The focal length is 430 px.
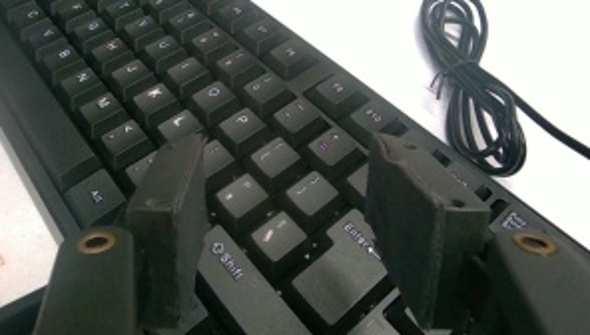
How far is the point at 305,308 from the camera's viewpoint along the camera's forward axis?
128mm

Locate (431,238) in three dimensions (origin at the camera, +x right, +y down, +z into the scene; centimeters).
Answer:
(2.3, 1.2, 7.6)

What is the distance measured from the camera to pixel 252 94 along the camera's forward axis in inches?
6.70

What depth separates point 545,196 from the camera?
7.23 inches

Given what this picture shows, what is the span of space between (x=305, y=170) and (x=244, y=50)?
0.064 m

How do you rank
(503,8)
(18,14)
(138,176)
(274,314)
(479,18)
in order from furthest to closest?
(503,8), (479,18), (18,14), (138,176), (274,314)

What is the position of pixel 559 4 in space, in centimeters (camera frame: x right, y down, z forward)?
(15.3, -9.5, 26.5)

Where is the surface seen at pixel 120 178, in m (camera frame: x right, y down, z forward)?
(-0.063, 0.004, 0.150)

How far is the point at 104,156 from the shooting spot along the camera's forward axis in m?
0.155

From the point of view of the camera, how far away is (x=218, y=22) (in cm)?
20.2

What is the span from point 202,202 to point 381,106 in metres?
0.100

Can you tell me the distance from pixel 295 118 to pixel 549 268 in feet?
0.362

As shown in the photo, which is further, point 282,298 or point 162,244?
point 282,298

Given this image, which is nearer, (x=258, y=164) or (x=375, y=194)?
(x=375, y=194)

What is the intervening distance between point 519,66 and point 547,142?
0.050 meters

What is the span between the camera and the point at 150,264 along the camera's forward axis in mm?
73

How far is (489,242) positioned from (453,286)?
0.033ft

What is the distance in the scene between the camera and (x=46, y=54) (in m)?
0.179

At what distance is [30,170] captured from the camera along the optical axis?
0.151 m

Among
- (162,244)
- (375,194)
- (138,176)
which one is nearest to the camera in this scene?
(162,244)

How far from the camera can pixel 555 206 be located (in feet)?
0.596

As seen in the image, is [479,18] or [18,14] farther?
[479,18]

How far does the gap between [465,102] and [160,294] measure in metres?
0.169
